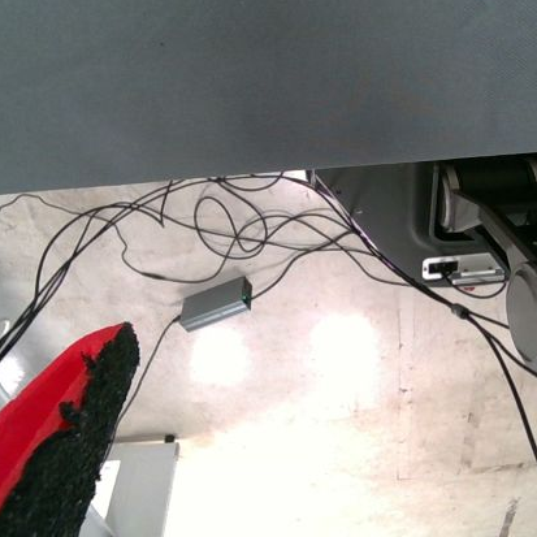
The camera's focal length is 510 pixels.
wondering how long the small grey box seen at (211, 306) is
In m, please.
Maybe 0.214 metres.

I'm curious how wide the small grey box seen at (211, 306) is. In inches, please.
About 3.6 inches.

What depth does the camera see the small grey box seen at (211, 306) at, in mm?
Somewhere near 1410 millimetres.

